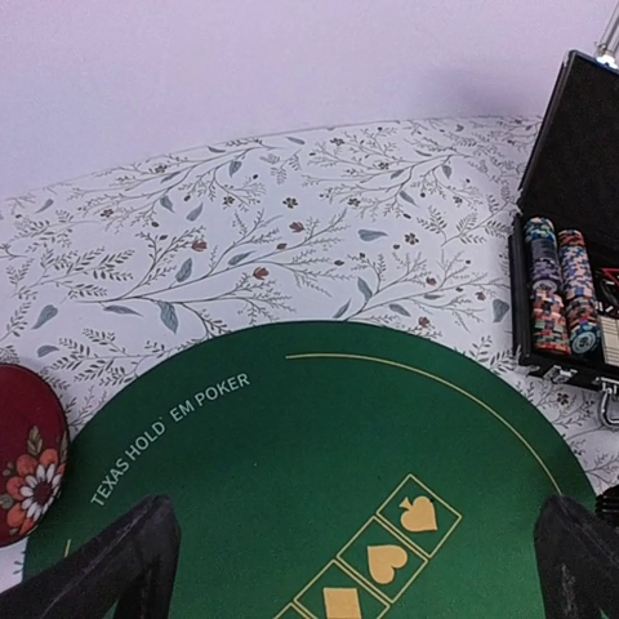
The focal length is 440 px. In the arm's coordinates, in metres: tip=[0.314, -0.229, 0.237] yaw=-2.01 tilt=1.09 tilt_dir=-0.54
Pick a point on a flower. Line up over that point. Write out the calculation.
Flower: pixel (34, 484)
Spot straight below the gripper: (299, 564)
Gap right in the picture ≈ -0.212 m
Gap up in the picture ≈ 0.028 m
Picture right, in the arm's axes = (cos(yaw), sin(yaw)) = (cos(-2.01), sin(-2.01)) = (-0.425, -0.905)
Picture up, in the arm's axes = (-sin(yaw), cos(yaw)) = (0.905, -0.425)
Move = gap right × picture right + gap up × picture up = -0.212 × (-0.425, -0.905) + 0.028 × (0.905, -0.425) = (0.115, 0.180) m
Target = tip + move = (0.314, -0.229) + (0.115, 0.180) = (0.429, -0.049) m
Distance to move = √(0.115² + 0.180²) = 0.214 m
Lined up already (within 0.02 m)? 0.214 ≥ 0.02, so no
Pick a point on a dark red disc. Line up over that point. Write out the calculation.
Dark red disc: pixel (8, 437)
Spot straight below the gripper: (299, 564)
Gap right in the picture ≈ -0.249 m
Gap up in the picture ≈ 0.059 m
Picture right, in the arm's axes = (cos(yaw), sin(yaw)) = (cos(-2.01), sin(-2.01)) = (-0.425, -0.905)
Picture up, in the arm's axes = (-sin(yaw), cos(yaw)) = (0.905, -0.425)
Move = gap right × picture right + gap up × picture up = -0.249 × (-0.425, -0.905) + 0.059 × (0.905, -0.425) = (0.159, 0.200) m
Target = tip + move = (0.314, -0.229) + (0.159, 0.200) = (0.473, -0.029) m
Distance to move = √(0.159² + 0.200²) = 0.256 m
Lined up already (within 0.02 m)? 0.256 ≥ 0.02, so no
